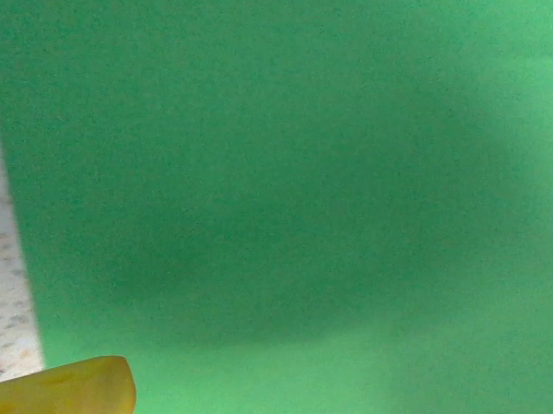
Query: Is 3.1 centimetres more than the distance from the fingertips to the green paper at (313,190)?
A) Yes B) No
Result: B
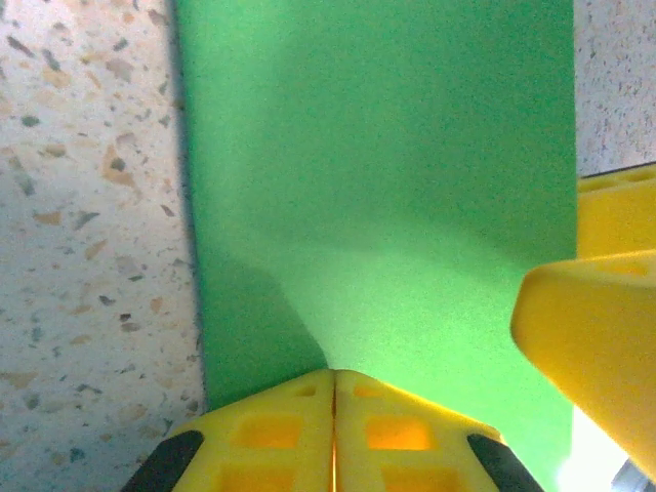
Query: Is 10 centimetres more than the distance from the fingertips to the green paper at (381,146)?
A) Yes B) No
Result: A
